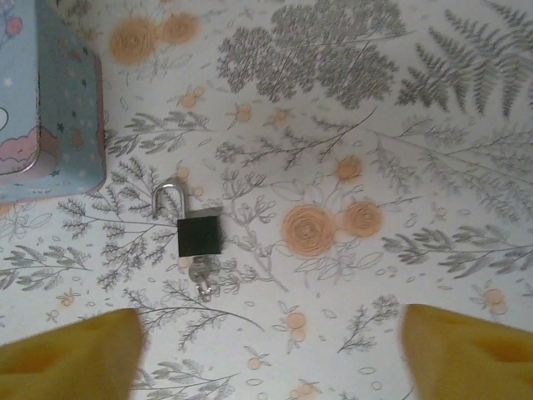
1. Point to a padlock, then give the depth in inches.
x=199, y=237, 9 inches
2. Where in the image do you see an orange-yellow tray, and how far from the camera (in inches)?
not in the image
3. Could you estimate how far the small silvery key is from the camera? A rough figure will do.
9 inches
